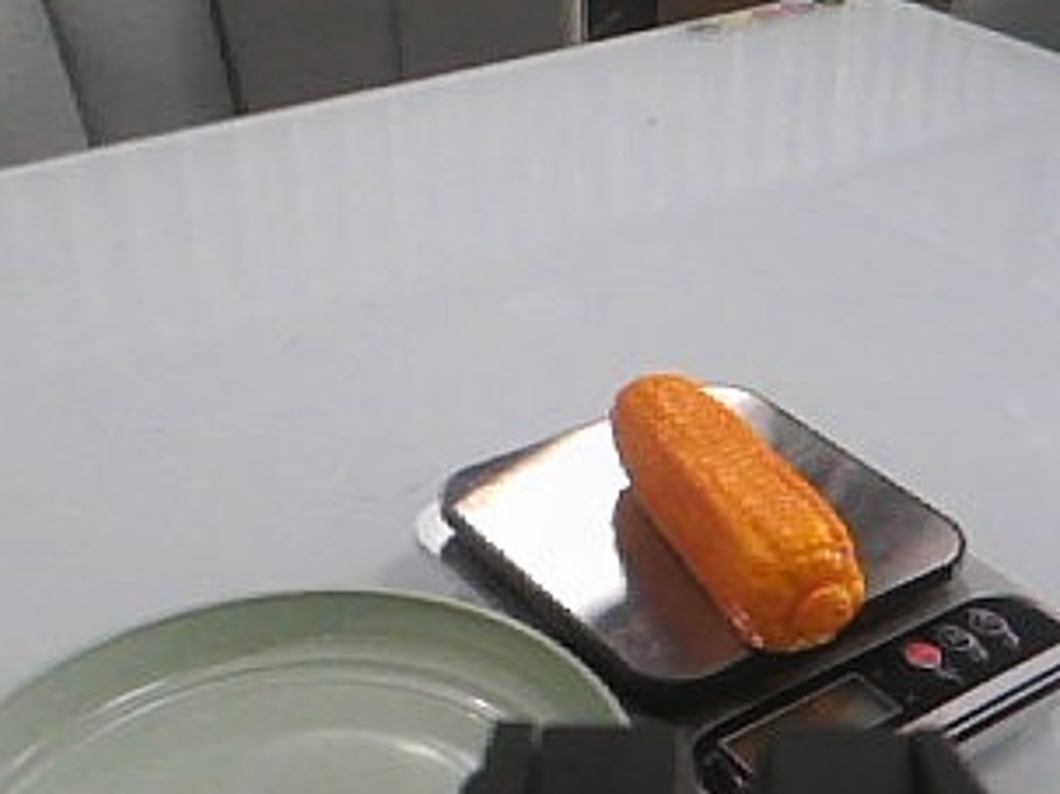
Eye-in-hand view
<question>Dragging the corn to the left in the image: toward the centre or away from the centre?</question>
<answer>toward the centre</answer>
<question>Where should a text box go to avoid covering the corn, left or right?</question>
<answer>left</answer>
